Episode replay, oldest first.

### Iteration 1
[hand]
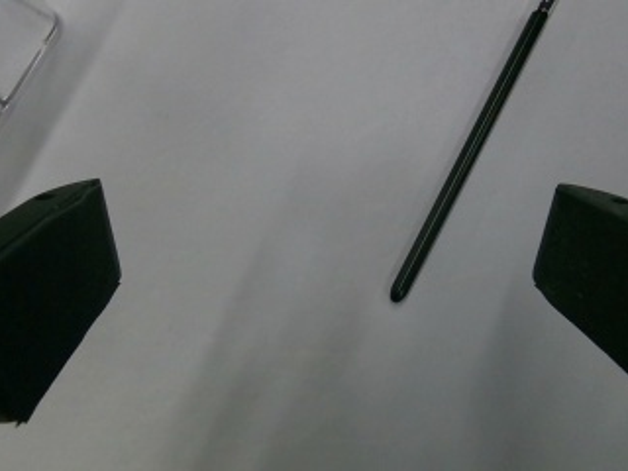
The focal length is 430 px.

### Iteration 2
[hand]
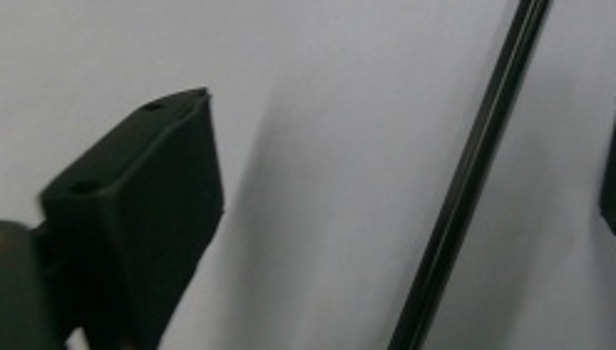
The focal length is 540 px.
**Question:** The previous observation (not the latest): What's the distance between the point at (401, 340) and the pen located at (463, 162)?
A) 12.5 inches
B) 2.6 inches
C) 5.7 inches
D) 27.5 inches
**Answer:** B

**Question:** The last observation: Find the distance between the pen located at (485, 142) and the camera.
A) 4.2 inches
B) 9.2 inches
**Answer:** A

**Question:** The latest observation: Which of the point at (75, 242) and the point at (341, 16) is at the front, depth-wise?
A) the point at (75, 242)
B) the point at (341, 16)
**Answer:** A

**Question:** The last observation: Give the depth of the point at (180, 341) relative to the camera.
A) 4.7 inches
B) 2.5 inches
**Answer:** A

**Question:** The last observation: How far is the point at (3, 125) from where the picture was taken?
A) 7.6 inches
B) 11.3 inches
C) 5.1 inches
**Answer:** C

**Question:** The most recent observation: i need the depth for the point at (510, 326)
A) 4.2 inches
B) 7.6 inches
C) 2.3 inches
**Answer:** A

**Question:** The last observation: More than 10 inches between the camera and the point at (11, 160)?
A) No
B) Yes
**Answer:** A

